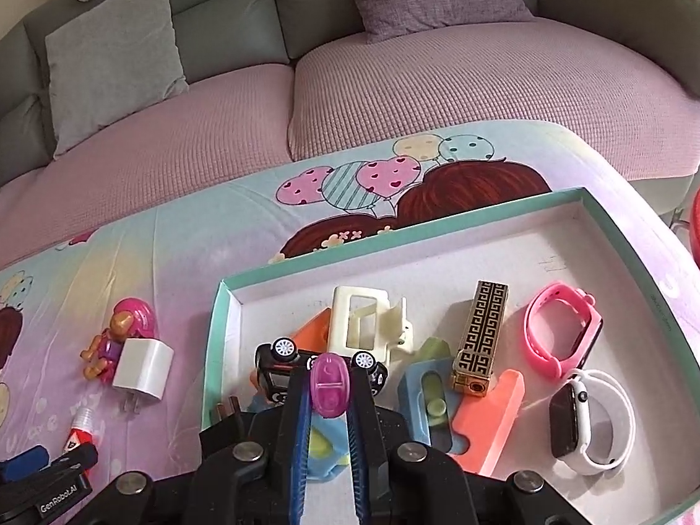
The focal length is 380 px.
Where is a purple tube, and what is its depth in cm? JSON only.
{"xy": [328, 373], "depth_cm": 11.8}
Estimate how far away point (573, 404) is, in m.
0.151
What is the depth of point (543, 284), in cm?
23.1
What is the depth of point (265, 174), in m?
0.420
